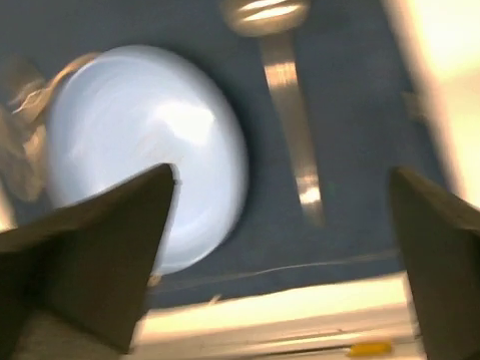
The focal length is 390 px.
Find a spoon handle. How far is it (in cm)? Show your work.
Pixel: (279, 56)
Endpoints: (273, 34), (312, 223)
Size in the image = sqrt((312 - 273)**2 + (223 - 34)**2) = 193 px
Physical size ~ 15.8 cm
Depth = focal length * physical size / size in the image = 390 * 15.8 / 193 = 31.9 cm
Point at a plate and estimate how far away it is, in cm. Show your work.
Pixel: (138, 109)
Endpoints: (59, 90), (239, 213)
Size in the image = sqrt((239 - 59)**2 + (213 - 90)**2) = 218 px
Physical size ~ 20.2 cm
Depth = focal length * physical size / size in the image = 390 * 20.2 / 218 = 36.1 cm
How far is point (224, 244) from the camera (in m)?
0.359
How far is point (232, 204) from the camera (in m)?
0.325
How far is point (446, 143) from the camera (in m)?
0.290
